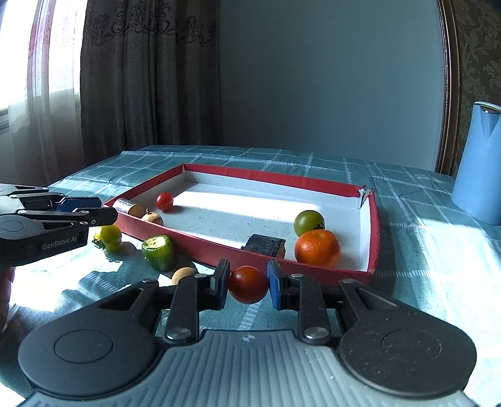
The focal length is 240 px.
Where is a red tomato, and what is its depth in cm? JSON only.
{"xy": [247, 284], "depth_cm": 11.7}
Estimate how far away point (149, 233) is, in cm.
23.5
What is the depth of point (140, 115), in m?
0.890
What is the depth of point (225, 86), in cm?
126.3
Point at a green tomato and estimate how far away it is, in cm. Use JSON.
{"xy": [308, 221], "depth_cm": 24.3}
